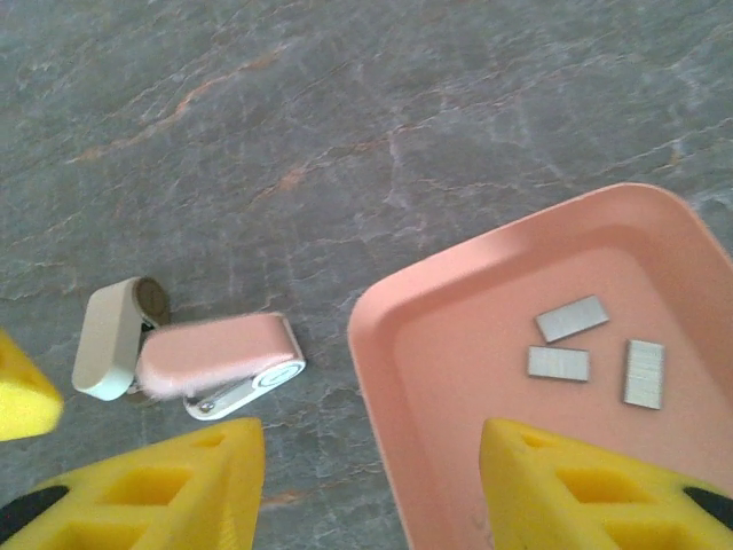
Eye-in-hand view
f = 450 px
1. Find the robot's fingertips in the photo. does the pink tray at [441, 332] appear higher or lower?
The pink tray at [441, 332] is higher in the photo.
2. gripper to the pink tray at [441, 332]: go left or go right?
Easy: right.
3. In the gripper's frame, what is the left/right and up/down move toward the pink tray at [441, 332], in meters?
Move the gripper 0.032 m right and 0.043 m down.
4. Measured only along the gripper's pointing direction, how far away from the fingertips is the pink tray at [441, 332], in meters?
0.104 m in the pointing direction.
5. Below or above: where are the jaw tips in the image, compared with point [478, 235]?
The jaw tips appear below point [478, 235] in the image.
